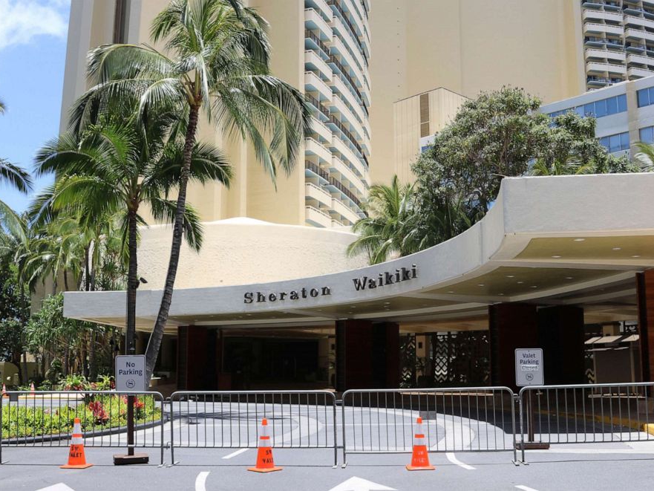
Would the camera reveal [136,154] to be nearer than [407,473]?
No

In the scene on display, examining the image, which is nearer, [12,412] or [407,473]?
[407,473]

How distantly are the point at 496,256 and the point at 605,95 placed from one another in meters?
53.4

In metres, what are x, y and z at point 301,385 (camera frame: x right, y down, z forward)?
(-1.61, 8.65, 47.81)

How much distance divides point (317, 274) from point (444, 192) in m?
8.95

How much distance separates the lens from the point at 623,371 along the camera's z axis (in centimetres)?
2716

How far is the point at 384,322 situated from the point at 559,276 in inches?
527

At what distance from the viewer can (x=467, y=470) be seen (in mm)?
11800

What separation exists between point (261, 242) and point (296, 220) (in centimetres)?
2170

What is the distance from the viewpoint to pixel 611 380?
2789cm

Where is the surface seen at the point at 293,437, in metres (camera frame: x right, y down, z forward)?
(-0.76, 4.34, 17.47)

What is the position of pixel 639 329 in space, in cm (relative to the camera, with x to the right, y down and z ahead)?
(800, 215, 1975)

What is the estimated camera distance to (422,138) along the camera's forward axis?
7276 centimetres

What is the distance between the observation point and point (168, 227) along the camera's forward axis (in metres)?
43.0

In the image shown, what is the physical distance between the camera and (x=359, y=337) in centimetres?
3366

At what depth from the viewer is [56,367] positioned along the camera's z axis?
154ft

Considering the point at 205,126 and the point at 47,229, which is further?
the point at 205,126

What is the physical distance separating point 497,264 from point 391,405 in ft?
41.5

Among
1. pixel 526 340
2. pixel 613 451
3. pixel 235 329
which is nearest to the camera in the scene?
pixel 613 451

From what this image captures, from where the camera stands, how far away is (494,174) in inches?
1484

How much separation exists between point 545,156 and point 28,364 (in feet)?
120

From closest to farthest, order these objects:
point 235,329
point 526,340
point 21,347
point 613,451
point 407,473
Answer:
1. point 407,473
2. point 613,451
3. point 526,340
4. point 235,329
5. point 21,347

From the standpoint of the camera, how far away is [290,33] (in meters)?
68.7
